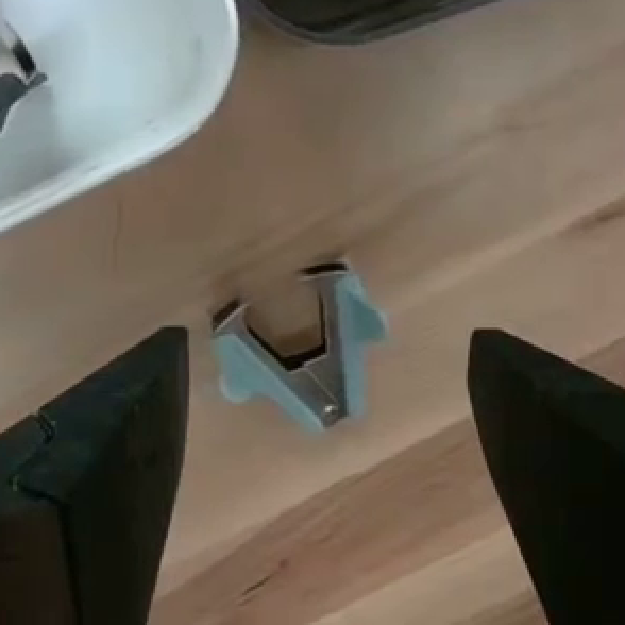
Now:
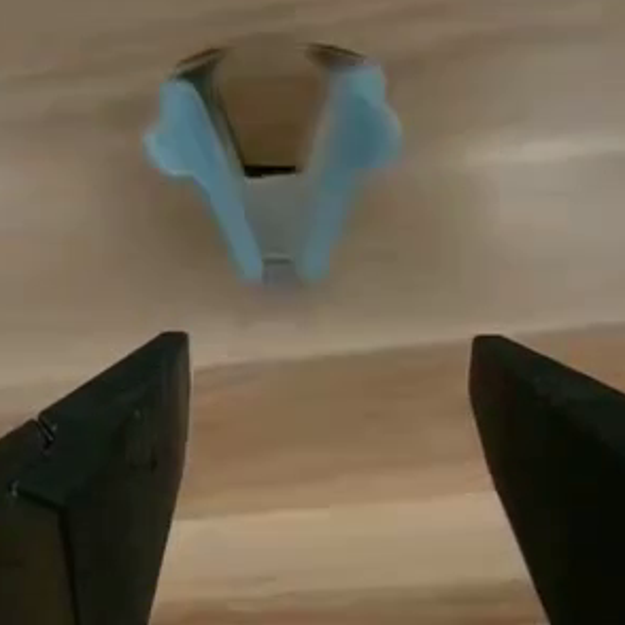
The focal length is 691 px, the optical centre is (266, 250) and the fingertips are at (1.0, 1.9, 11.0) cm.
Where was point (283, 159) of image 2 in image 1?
[312, 343]
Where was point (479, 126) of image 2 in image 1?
[436, 260]
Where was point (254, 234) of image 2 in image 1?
[308, 405]
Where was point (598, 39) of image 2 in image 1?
[495, 167]
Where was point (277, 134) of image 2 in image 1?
[304, 335]
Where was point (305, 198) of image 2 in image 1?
[335, 364]
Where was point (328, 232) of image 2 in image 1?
[359, 381]
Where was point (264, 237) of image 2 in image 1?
[316, 401]
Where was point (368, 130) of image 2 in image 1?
[366, 320]
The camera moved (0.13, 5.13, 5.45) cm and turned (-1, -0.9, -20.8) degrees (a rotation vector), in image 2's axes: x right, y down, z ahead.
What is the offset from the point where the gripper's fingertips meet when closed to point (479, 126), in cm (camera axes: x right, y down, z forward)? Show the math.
Match in image 1: (436, 260)
Lens distortion: small
Without the rotation = (436, 260) rotated by (1, 0.9, 20.8) degrees = (435, 310)
Parallax in y = 310 - 126 = 184 px
Pixels from centre = 310 - 250 = 60 px
Depth = (focal length * move down - pixels from centre * move ahead) / parallax = (691 * 5.13 - 60 * 5.45) / 184 = (3544.83 - 327) / 184 = 3217.83 / 184 = 17.5 cm
Right of the camera = (x - centre x) * depth / focal length = (479 - 266) * 17.5 / 691 = 5.4 cm
Down from the camera = (y - centre y) * depth / focal length = (126 - 250) * 17.5 / 691 = -3.1 cm
Offset = (right, down, depth) - fingertips = (5.4, -3.1, 17.5) - (1.0, 1.9, 11.0) = (4.4, -5.0, 6.5) cm
Is that point where the fingertips would close? no
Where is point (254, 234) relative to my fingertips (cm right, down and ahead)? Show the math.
Match in image 1: (308, 405)
Lens distortion: small
Without the rotation = (308, 405) rotated by (1, 0.9, 20.8) degrees = (263, 399)
Parallax in y = 399 - 234 = 165 px
Pixels from centre = 399 - 250 = 149 px
Depth = (focal length * move down - pixels from centre * move ahead) / parallax = (691 * 5.13 - 149 * 5.45) / 165 = (3544.83 - 812.05) / 165 = 2732.78 / 165 = 16.6 cm
Right of the camera = (x - centre x) * depth / focal length = (254 - 266) * 16.6 / 691 = -0.3 cm
Down from the camera = (y - centre y) * depth / focal length = (234 - 250) * 16.6 / 691 = -0.4 cm
Offset = (right, down, depth) - fingertips = (-0.3, -0.4, 16.6) - (1.0, 1.9, 11.0) = (-1.3, -2.3, 5.6) cm
Is that point where the fingertips would close? no
